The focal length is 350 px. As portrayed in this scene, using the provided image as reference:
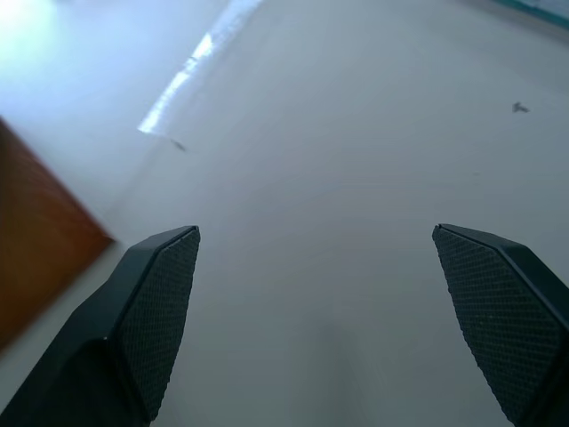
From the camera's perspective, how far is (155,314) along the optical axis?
69mm

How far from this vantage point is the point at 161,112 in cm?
23.7

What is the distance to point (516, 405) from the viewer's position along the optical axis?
6.6 cm

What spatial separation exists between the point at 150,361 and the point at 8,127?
0.276m

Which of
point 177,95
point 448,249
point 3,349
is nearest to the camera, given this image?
point 448,249

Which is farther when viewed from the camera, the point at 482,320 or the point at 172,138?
the point at 172,138

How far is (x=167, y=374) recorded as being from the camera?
75 mm

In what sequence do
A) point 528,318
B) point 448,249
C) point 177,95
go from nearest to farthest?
point 528,318, point 448,249, point 177,95

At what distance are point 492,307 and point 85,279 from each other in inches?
7.52

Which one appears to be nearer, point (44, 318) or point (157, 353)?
point (157, 353)

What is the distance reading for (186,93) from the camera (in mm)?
241

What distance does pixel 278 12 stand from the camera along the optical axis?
10.39 inches

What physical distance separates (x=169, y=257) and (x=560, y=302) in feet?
0.249

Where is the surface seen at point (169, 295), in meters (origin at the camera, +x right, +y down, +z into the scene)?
(-0.025, 0.018, 0.077)

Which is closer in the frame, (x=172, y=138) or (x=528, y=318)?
(x=528, y=318)

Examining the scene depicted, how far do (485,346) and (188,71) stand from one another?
0.247 m

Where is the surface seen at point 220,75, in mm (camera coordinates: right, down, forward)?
(-45, -98, 243)

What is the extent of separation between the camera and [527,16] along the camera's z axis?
8.79 inches

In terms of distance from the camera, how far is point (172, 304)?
79 millimetres

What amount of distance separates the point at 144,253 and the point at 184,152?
0.501 feet

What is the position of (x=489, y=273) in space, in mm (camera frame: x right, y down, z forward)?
(45, 13, 76)

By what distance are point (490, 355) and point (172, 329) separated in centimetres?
7.0

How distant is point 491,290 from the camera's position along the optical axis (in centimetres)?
7.5
